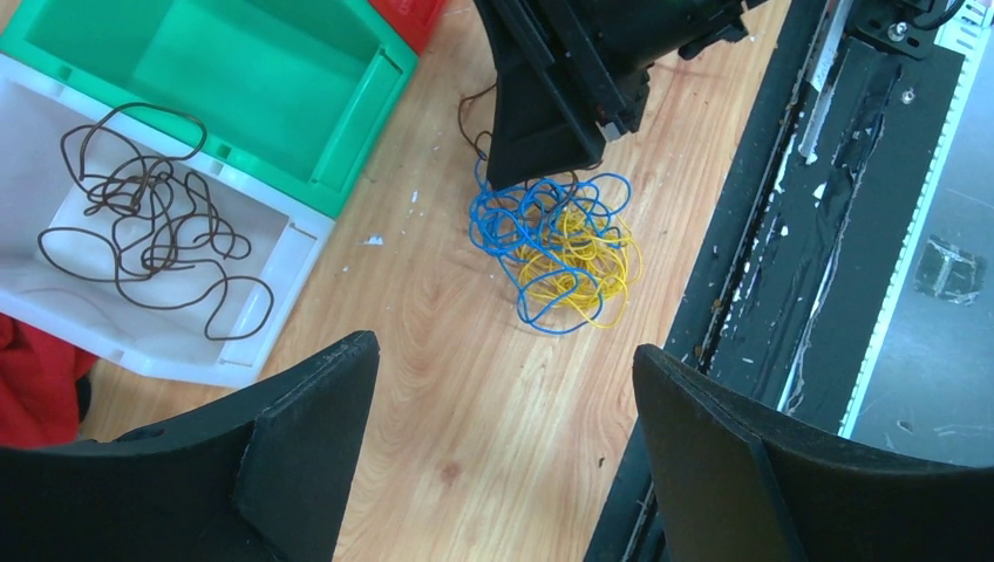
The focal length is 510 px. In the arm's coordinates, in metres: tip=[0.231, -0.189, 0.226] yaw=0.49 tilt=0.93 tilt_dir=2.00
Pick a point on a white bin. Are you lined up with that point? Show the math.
White bin: at (154, 340)
Going straight down, the gripper lands at: (481, 329)
Gap right in the picture ≈ -0.193 m
Gap up in the picture ≈ -0.008 m
Picture right, in the arm's axes = (cos(yaw), sin(yaw)) = (cos(0.49), sin(0.49)) = (0.882, 0.471)
Picture up, in the arm's axes = (-sin(yaw), cos(yaw)) = (-0.471, 0.882)
Move = gap right × picture right + gap up × picture up = -0.193 × (0.882, 0.471) + (-0.008) × (-0.471, 0.882) = (-0.166, -0.098) m
Goal = tip + move = (0.231, -0.189) + (-0.166, -0.098) = (0.065, -0.287) m
Length of the move = √((-0.166)² + (-0.098)²) = 0.193 m
Lined up (within 0.02 m)? 0.193 ≥ 0.02, so no
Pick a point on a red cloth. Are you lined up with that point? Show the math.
Red cloth: at (42, 363)
Going straight down, the gripper lands at: (481, 329)
Gap right in the picture ≈ -0.261 m
Gap up in the picture ≈ -0.024 m
Picture right, in the arm's axes = (cos(yaw), sin(yaw)) = (cos(0.49), sin(0.49)) = (0.882, 0.471)
Picture up, in the arm's axes = (-sin(yaw), cos(yaw)) = (-0.471, 0.882)
Move = gap right × picture right + gap up × picture up = -0.261 × (0.882, 0.471) + (-0.024) × (-0.471, 0.882) = (-0.219, -0.144) m
Goal = tip + move = (0.231, -0.189) + (-0.219, -0.144) = (0.012, -0.333) m
Length of the move = √((-0.219)² + (-0.144)²) = 0.262 m
Lined up (within 0.02 m)? 0.262 ≥ 0.02, so no
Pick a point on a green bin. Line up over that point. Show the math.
Green bin: at (287, 70)
Going straight down, the gripper lands at: (481, 329)
Gap right in the picture ≈ -0.140 m
Gap up in the picture ≈ 0.178 m
Picture right, in the arm's axes = (cos(yaw), sin(yaw)) = (cos(0.49), sin(0.49)) = (0.882, 0.471)
Picture up, in the arm's axes = (-sin(yaw), cos(yaw)) = (-0.471, 0.882)
Move = gap right × picture right + gap up × picture up = -0.140 × (0.882, 0.471) + 0.178 × (-0.471, 0.882) = (-0.207, 0.091) m
Goal = tip + move = (0.231, -0.189) + (-0.207, 0.091) = (0.024, -0.098) m
Length of the move = √((-0.207)² + 0.091²) = 0.226 m
Already lined up (within 0.02 m)? 0.226 ≥ 0.02, so no
